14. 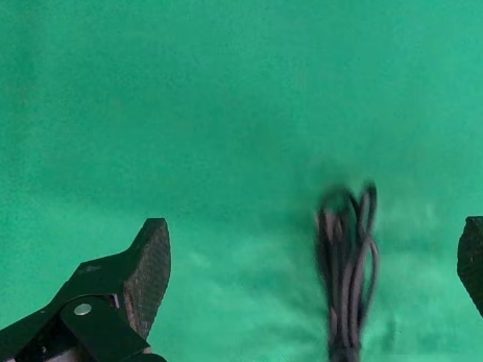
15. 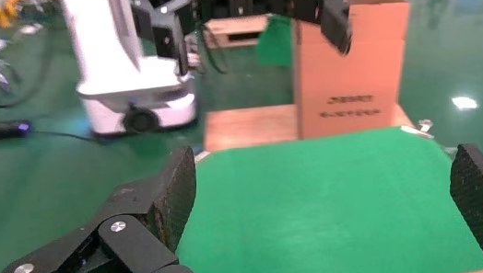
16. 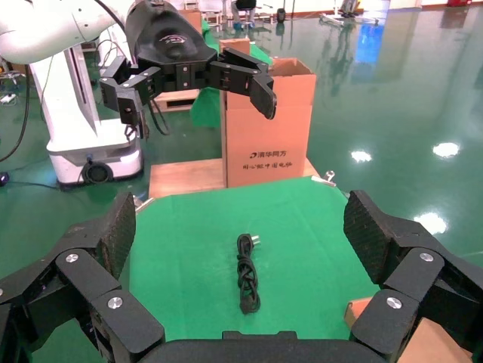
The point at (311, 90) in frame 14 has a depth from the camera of 21.6 cm.
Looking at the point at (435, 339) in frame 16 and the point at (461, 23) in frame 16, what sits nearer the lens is the point at (435, 339) in frame 16.
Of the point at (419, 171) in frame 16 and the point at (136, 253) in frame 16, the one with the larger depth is the point at (419, 171) in frame 16.
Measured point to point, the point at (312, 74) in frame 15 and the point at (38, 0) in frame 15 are 411.6 cm apart.
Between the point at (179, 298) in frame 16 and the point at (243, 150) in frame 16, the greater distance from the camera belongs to the point at (243, 150) in frame 16.
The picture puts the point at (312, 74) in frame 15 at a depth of 154.5 cm.
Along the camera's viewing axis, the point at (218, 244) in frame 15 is 73.1 cm out.
